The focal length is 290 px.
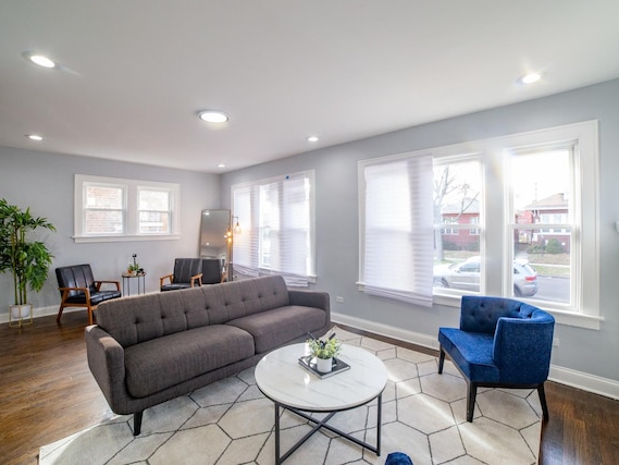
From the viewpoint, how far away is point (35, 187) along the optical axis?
14.6ft

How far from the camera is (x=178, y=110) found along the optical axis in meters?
2.89

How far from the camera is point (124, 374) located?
1.90 metres

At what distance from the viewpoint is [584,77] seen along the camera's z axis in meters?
2.29

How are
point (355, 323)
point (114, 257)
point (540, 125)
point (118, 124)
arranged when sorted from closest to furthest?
1. point (540, 125)
2. point (118, 124)
3. point (355, 323)
4. point (114, 257)

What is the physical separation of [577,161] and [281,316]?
309 centimetres

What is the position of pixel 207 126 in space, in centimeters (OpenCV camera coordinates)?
(-119, -123, 338)

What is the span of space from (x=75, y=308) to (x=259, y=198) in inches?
145

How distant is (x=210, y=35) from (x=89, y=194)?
4532mm

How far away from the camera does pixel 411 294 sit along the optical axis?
3.41 m

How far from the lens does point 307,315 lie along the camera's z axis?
123 inches

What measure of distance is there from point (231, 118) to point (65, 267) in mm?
3544

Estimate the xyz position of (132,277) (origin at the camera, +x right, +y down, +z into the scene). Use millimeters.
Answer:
(-3148, 793, 5132)

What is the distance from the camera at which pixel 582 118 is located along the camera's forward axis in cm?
246

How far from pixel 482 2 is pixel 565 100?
1.65m

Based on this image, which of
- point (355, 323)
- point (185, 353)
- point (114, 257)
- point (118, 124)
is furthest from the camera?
point (114, 257)

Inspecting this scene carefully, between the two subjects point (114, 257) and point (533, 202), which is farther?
point (114, 257)

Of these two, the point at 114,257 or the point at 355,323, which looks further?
the point at 114,257

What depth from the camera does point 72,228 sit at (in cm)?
477

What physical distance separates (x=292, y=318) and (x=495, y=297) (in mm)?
1938

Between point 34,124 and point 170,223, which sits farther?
point 170,223

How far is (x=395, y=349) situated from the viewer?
10.7 ft

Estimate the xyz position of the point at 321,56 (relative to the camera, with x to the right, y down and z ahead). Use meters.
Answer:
(0.08, -1.22, 2.00)
